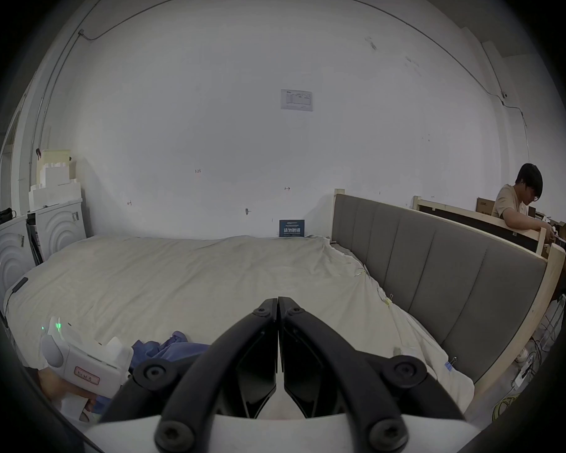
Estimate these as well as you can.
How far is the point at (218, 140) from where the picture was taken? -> Around 103cm.
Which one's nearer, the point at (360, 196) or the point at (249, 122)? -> The point at (249, 122).
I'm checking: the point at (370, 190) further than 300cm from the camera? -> No.
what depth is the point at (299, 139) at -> Around 109cm.
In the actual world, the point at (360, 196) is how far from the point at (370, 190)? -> Around 10cm.
